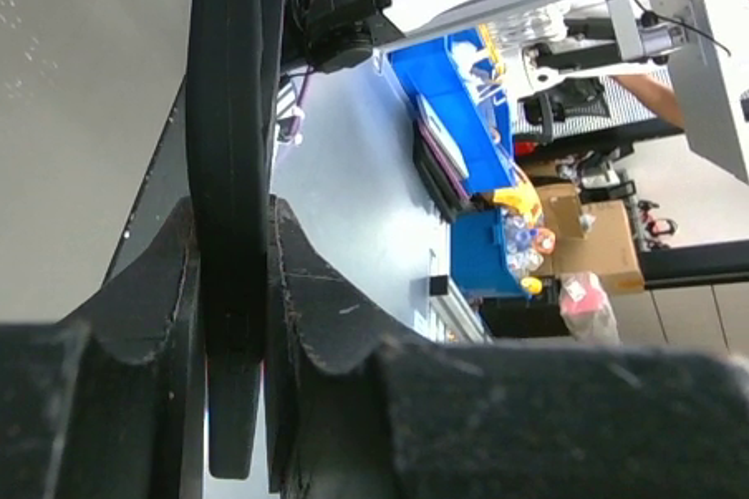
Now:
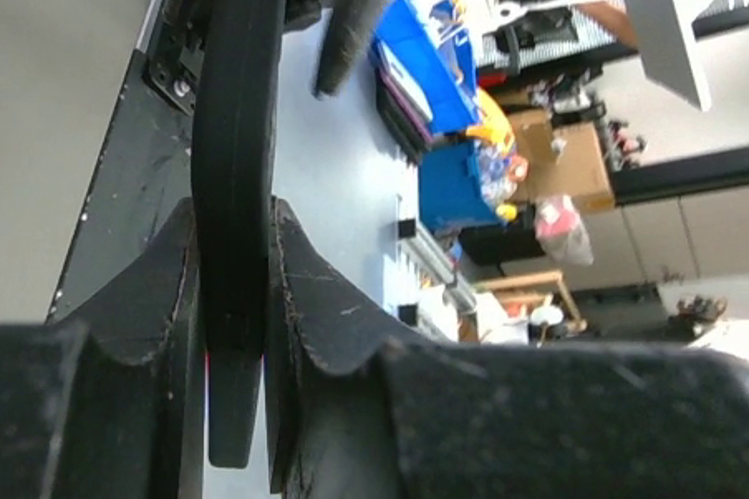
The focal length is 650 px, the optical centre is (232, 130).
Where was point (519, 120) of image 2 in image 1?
[547, 192]
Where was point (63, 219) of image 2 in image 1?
[106, 235]
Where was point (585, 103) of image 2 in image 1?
[614, 181]
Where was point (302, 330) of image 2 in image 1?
on the gripper
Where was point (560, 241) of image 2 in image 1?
[586, 320]
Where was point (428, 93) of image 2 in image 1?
[464, 150]
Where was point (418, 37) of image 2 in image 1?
[458, 92]
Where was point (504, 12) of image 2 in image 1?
[542, 77]
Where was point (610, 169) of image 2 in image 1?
[639, 250]
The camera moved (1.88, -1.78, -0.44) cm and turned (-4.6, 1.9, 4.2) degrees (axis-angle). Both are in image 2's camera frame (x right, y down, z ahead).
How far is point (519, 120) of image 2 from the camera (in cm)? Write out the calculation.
Same point in image 1: (547, 192)
Lens distortion: small
Corrected for the turn = (547, 192) rotated by (4.6, -1.9, -4.2) degrees = (522, 117)
Shift in x = 522 - 519 = 3 px, too small to triangulate
Depth ≈ 436.8 cm
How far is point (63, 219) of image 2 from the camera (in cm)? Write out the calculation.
Same point in image 1: (106, 235)
Lens distortion: small
Corrected for the turn = (106, 235) rotated by (4.6, -1.9, -4.2) degrees = (91, 192)
Shift in x = 91 - 63 = 28 px
Pixels from centre = 91 - 232 = -141 px
Depth = (focal length * move right - pixels from centre * move ahead) / shift = (650 * 1.88 - (-141) * (-0.44)) / 28 = (1222 - 62.04) / 28 = 1159.96 / 28 = 41.4 cm
